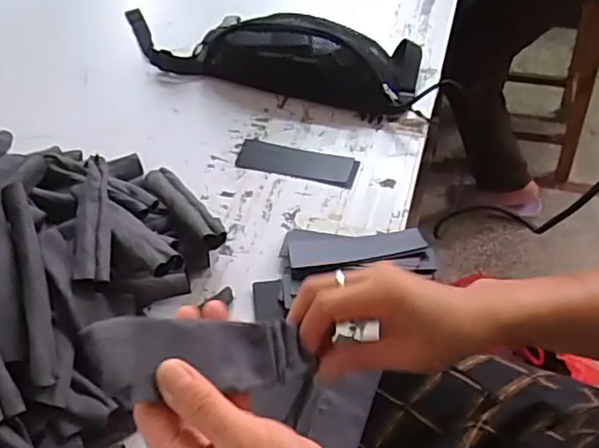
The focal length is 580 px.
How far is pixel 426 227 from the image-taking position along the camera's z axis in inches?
63.31

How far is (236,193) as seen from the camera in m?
0.733

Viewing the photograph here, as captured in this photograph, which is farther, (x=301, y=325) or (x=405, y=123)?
(x=405, y=123)

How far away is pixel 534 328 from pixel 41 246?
42.7 centimetres

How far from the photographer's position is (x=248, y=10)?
3.972ft

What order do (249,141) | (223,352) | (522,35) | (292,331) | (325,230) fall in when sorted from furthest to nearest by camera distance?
(522,35) → (249,141) → (325,230) → (292,331) → (223,352)

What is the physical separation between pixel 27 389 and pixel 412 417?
1.237ft

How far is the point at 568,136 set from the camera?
5.115ft

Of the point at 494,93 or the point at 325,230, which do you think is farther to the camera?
the point at 494,93

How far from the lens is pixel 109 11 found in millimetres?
1089

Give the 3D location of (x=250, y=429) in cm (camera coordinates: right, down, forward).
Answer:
(-2.5, 10.4, 29.7)

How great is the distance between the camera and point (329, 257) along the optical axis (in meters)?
0.642

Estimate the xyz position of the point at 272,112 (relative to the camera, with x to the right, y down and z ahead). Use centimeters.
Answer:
(-3.8, -15.7, 82.2)

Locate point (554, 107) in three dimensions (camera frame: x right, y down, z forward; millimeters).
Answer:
(811, -371, 1857)

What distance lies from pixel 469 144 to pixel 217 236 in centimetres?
119.4

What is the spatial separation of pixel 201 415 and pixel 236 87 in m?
0.636

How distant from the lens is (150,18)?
1158 millimetres

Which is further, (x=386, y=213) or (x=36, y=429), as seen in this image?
(x=386, y=213)

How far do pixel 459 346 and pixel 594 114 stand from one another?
184.0cm

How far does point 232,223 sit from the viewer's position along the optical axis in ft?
2.322

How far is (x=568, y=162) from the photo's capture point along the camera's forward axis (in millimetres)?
1636

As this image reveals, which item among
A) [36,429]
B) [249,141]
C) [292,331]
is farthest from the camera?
[249,141]

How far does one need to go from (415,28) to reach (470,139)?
2.565 feet
